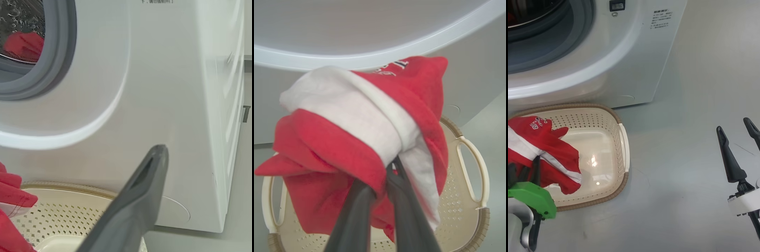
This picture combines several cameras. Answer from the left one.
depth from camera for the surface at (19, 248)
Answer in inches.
about 12.9 in
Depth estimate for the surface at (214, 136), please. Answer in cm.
about 32.8 cm
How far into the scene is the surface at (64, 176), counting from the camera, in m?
about 0.483 m
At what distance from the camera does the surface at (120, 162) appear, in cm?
about 40.5 cm
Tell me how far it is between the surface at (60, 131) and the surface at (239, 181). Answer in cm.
about 39.0 cm
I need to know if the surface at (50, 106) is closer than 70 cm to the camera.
yes
